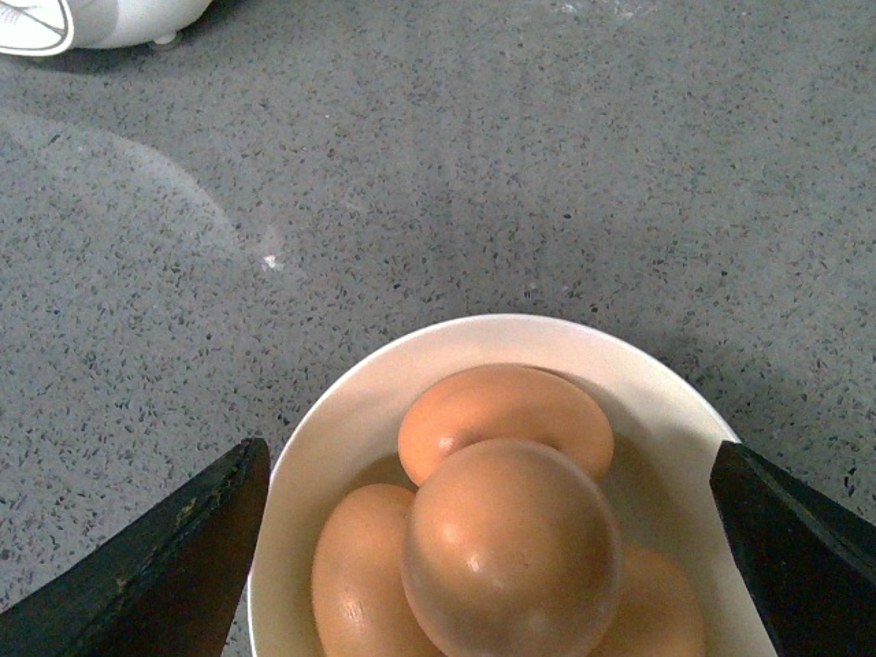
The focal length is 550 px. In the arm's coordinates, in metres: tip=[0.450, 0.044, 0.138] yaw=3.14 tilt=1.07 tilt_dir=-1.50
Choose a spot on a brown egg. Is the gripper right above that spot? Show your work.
Brown egg: pixel (512, 561)
Where the gripper would land: (481, 457)
Error right in the image: about 0.004 m
Error up in the image: about -0.018 m
Image right, in the arm's axes = (cos(yaw), sin(yaw)) = (cos(3.14), sin(3.14)) = (-1.000, 0.002)
Image up, in the arm's axes = (-sin(yaw), cos(yaw)) = (-0.002, -1.000)
Move = error right * image right + error up * image up = 0.004 * (-1.000, 0.002) + (-0.018) * (-0.002, -1.000) = (-0.004, 0.018) m
Target = tip + move = (0.450, 0.044) + (-0.004, 0.018) = (0.446, 0.062) m
Length of the move = sqrt((-0.004)^2 + 0.018^2) = 0.018 m
Lined up (within 0.02 m)? 0.018 < 0.02, so yes
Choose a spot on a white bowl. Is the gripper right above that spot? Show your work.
White bowl: pixel (671, 431)
Where the gripper would land: (481, 457)
Error right in the image: about 0.046 m
Error up in the image: about 0.019 m
Image right, in the arm's axes = (cos(yaw), sin(yaw)) = (cos(3.14), sin(3.14)) = (-1.000, 0.002)
Image up, in the arm's axes = (-sin(yaw), cos(yaw)) = (-0.002, -1.000)
Move = error right * image right + error up * image up = 0.046 * (-1.000, 0.002) + 0.019 * (-0.002, -1.000) = (-0.046, -0.019) m
Target = tip + move = (0.450, 0.044) + (-0.046, -0.019) = (0.404, 0.025) m
Length of the move = sqrt((-0.046)^2 + (-0.019)^2) = 0.050 m
Lined up (within 0.02 m)? 0.050 >= 0.02, so no
